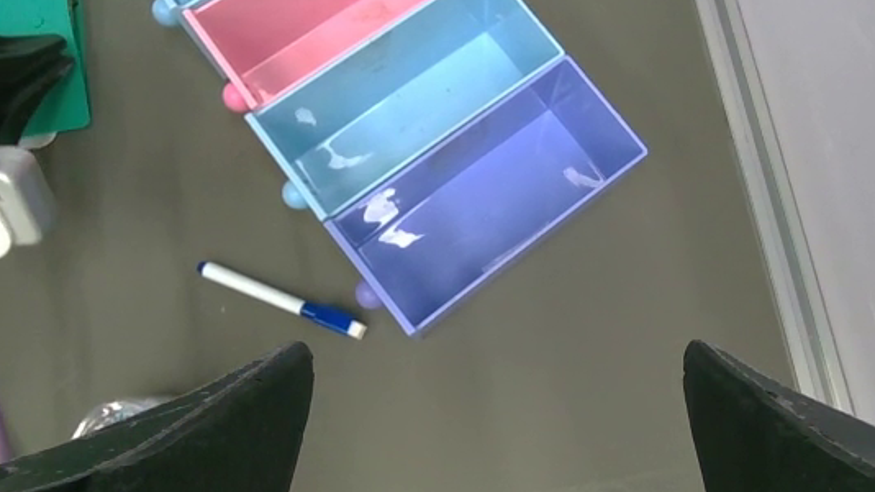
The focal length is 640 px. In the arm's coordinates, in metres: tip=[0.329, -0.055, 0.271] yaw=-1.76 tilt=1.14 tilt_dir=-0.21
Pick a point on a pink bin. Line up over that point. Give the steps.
Pink bin: at (289, 22)
Where the gripper would land: (482, 407)
Gap right in the picture ≈ -0.130 m
Gap up in the picture ≈ 0.244 m
Picture right, in the arm's axes = (cos(yaw), sin(yaw)) = (cos(-1.76), sin(-1.76)) = (-0.188, -0.982)
Picture up, in the arm's axes = (-sin(yaw), cos(yaw)) = (0.982, -0.188)
Move = gap right * picture right + gap up * picture up = -0.130 * (-0.188, -0.982) + 0.244 * (0.982, -0.188) = (0.264, 0.082) m
Goal = tip + move = (0.329, -0.055) + (0.264, 0.082) = (0.593, 0.027) m
Length of the move = sqrt(0.264^2 + 0.082^2) = 0.276 m
Lined up before moving (within 0.02 m)? 0.276 >= 0.02, so no
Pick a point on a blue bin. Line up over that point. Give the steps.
Blue bin: at (477, 199)
Where the gripper would land: (482, 407)
Gap right in the picture ≈ -0.005 m
Gap up in the picture ≈ 0.132 m
Picture right, in the arm's axes = (cos(yaw), sin(yaw)) = (cos(-1.76), sin(-1.76)) = (-0.188, -0.982)
Picture up, in the arm's axes = (-sin(yaw), cos(yaw)) = (0.982, -0.188)
Move = gap right * picture right + gap up * picture up = -0.005 * (-0.188, -0.982) + 0.132 * (0.982, -0.188) = (0.131, -0.020) m
Goal = tip + move = (0.329, -0.055) + (0.131, -0.020) = (0.460, -0.075) m
Length of the move = sqrt(0.131^2 + (-0.020)^2) = 0.133 m
Lined up before moving (within 0.02 m)? 0.133 >= 0.02, so no
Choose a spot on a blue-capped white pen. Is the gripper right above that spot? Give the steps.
Blue-capped white pen: at (333, 318)
Where the gripper would land: (482, 407)
Gap right in the picture ≈ -0.091 m
Gap up in the picture ≈ 0.052 m
Picture right, in the arm's axes = (cos(yaw), sin(yaw)) = (cos(-1.76), sin(-1.76)) = (-0.188, -0.982)
Picture up, in the arm's axes = (-sin(yaw), cos(yaw)) = (0.982, -0.188)
Move = gap right * picture right + gap up * picture up = -0.091 * (-0.188, -0.982) + 0.052 * (0.982, -0.188) = (0.068, 0.080) m
Goal = tip + move = (0.329, -0.055) + (0.068, 0.080) = (0.397, 0.025) m
Length of the move = sqrt(0.068^2 + 0.080^2) = 0.105 m
Lined up (within 0.02 m)? 0.105 >= 0.02, so no
